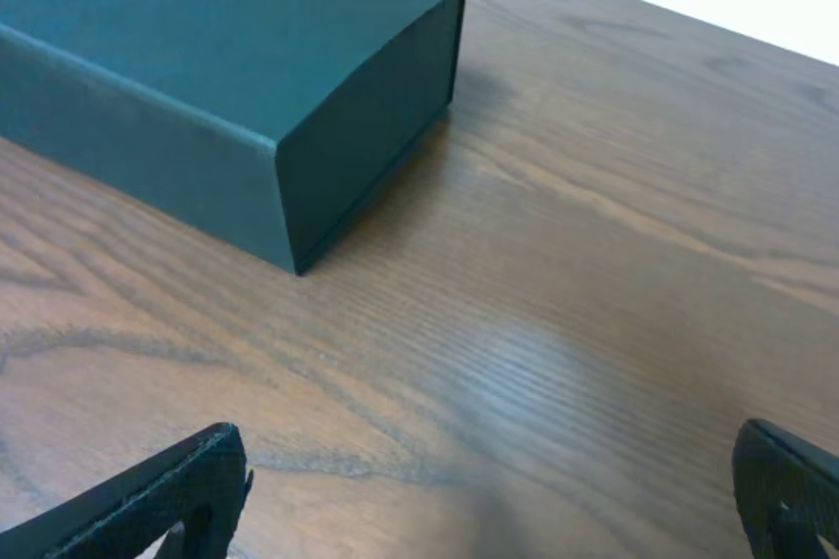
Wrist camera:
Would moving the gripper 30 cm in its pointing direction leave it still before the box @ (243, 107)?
no

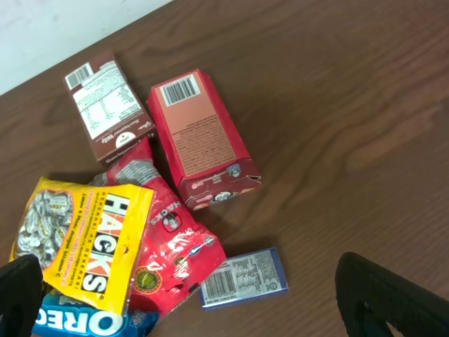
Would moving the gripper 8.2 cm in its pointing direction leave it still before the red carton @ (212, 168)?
yes

